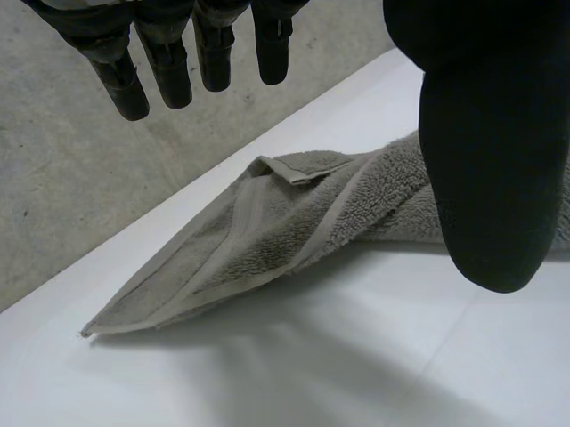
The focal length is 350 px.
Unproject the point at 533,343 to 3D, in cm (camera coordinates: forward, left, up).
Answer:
(15.1, -10.8, -5.6)

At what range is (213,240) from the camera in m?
0.35

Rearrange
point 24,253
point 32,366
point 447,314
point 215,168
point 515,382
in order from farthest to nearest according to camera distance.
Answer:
point 215,168 → point 24,253 → point 32,366 → point 447,314 → point 515,382

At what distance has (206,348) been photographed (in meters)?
0.24

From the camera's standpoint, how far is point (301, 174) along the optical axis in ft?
0.98

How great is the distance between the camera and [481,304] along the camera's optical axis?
178mm

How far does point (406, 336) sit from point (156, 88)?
561 millimetres

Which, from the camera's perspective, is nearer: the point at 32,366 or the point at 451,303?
the point at 451,303

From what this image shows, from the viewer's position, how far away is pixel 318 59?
0.77m

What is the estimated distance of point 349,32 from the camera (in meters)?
0.81

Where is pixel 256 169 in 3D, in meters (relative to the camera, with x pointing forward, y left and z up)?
(0.377, 0.032, 0.051)

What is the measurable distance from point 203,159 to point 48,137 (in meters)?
0.24

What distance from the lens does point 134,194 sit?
58.5 centimetres

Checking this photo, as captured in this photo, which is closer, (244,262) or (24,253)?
(244,262)

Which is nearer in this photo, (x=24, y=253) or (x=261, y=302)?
(x=261, y=302)

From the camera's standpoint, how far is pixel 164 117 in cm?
59.8

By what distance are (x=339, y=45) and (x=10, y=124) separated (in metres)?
0.66

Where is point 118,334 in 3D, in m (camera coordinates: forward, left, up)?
(0.303, 0.146, -0.104)

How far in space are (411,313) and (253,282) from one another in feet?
0.37

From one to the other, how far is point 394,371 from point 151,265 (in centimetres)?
26.8

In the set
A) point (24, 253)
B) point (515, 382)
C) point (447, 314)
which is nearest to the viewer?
point (515, 382)

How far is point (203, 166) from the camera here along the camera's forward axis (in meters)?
0.65

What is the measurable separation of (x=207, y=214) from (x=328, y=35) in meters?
0.59
